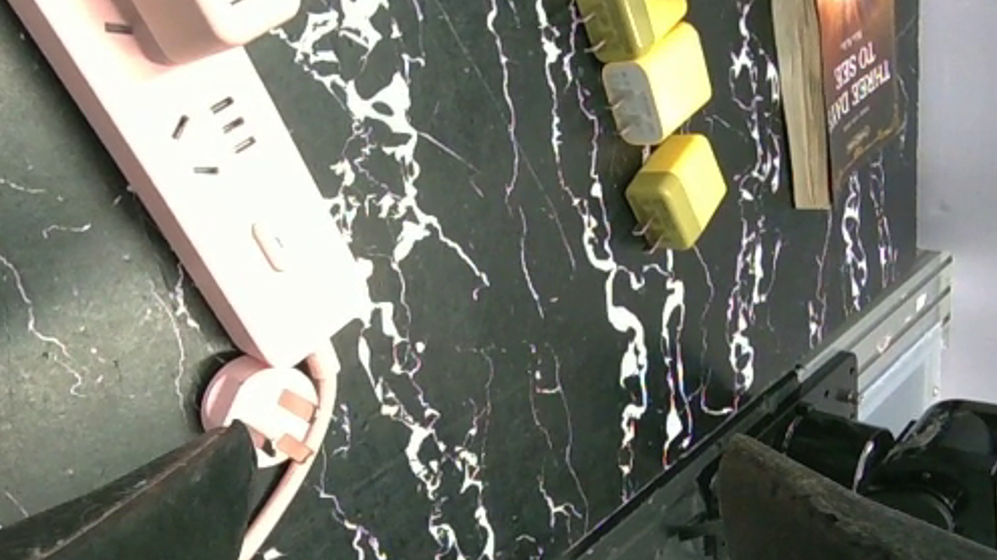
For alignment with the pink power strip, the direction of travel is left.
Counting only the direction the gripper points, the pink power strip is ahead of the jaw tips by 4 inches.
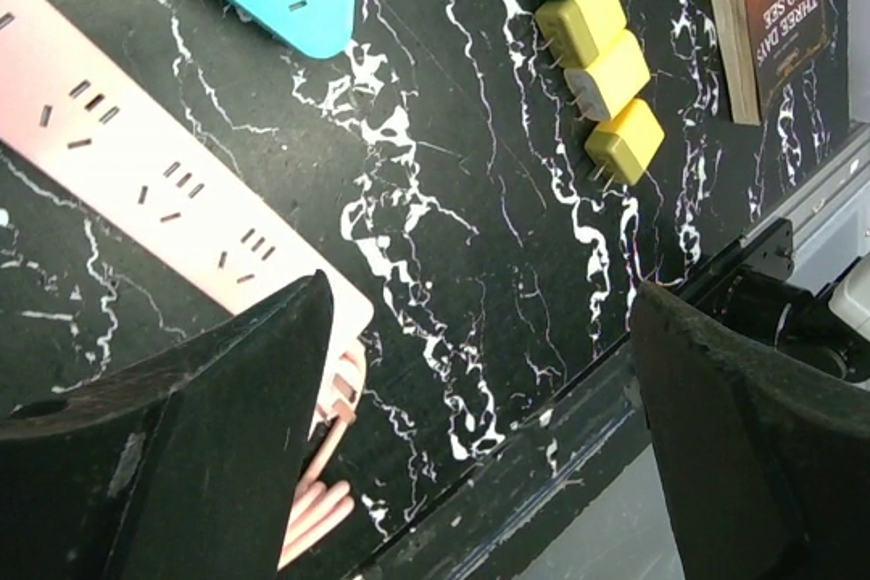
For alignment with the socket at (57, 100), the direction of travel is left.
Counting only the direction the gripper points, the socket at (57, 100) is ahead of the jaw tips by 3 inches.
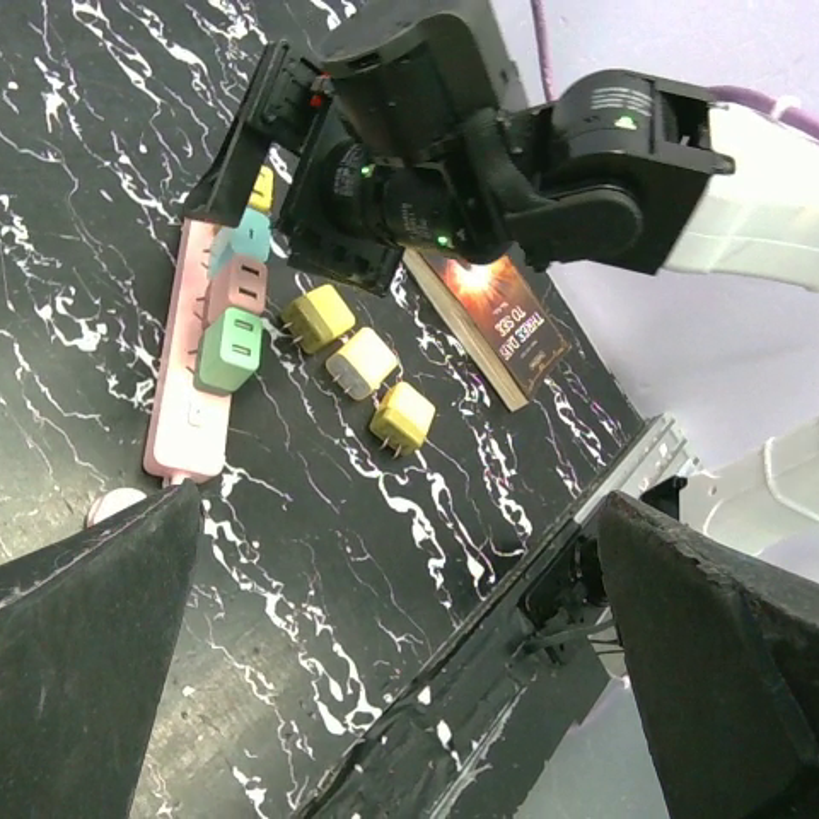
For alignment with the pink power strip at (186, 435), the direction of travel is left.
Counting only the direction the gripper points, the pink power strip at (186, 435) is ahead of the jaw tips by 7 inches.
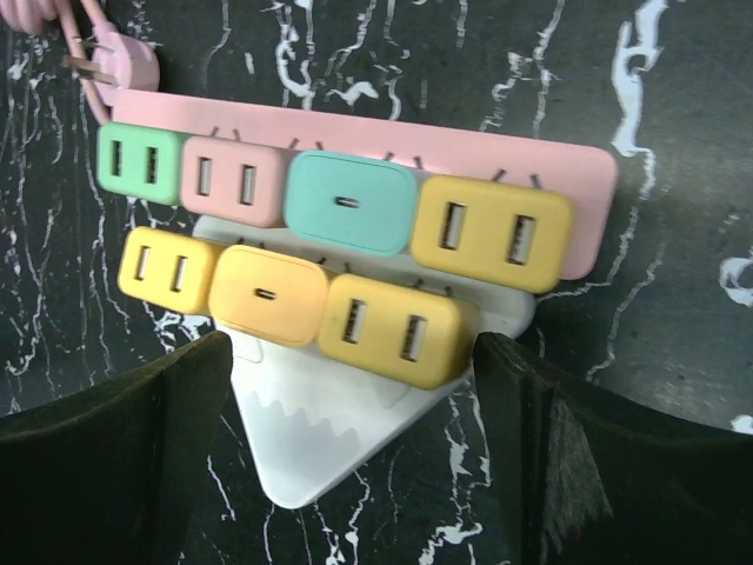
For alignment with the pink power strip, the direction of travel is right.
